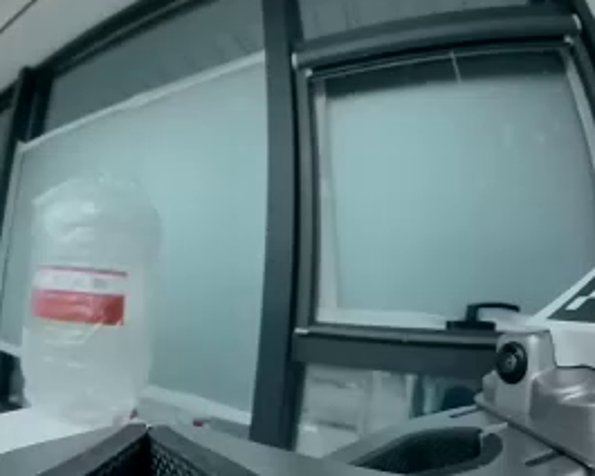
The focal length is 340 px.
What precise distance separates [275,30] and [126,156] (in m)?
0.753

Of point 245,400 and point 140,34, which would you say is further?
point 140,34

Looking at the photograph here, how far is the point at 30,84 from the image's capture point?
5.388 ft

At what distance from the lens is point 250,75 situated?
118.6 cm

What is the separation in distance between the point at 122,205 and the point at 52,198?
0.139 metres

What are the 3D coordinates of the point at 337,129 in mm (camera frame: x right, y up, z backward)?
(129, 317, -1051)

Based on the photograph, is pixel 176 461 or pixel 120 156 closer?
pixel 176 461

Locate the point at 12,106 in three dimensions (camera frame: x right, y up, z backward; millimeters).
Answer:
(-1688, 906, -1547)

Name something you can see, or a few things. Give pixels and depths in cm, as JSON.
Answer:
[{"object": "bottle", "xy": [79, 328], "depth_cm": 47.6}]

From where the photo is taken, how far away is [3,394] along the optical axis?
4.288 ft

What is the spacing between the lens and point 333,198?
1.008 m

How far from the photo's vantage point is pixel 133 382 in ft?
1.758

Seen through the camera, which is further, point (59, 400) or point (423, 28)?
point (423, 28)

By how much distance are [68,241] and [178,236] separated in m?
0.638

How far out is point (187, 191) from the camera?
1.160m

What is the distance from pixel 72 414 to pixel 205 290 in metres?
0.630

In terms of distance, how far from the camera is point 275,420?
32.76 inches

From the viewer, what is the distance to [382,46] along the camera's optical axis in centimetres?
96.9
